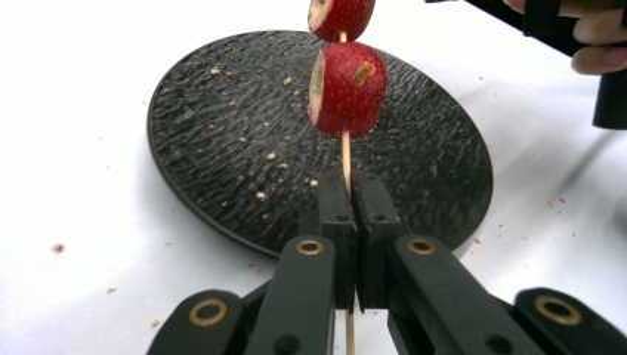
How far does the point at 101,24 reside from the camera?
25.5cm

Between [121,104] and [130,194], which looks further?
[121,104]

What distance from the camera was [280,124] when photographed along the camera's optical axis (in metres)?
0.204

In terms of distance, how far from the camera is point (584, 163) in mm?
259

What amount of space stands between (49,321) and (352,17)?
0.518 feet

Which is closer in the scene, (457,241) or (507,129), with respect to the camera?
(457,241)

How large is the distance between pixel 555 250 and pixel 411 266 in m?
0.183

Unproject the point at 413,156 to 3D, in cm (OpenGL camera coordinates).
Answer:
(6.4, 1.4, -20.7)

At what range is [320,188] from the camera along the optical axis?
0.094 metres

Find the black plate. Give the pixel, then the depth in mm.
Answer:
[222,148], 177 mm

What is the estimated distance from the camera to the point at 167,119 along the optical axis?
0.173 metres

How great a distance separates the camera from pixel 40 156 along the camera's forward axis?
16.7 centimetres

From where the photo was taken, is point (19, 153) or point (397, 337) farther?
point (19, 153)

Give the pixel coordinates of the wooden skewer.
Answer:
(345, 159)

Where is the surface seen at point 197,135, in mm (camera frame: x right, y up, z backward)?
(-64, 23, -176)

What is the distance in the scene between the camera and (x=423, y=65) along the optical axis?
316 mm

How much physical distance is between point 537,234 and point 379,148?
4.42 inches

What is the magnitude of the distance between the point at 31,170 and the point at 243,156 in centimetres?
10.5

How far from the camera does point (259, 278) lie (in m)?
0.148
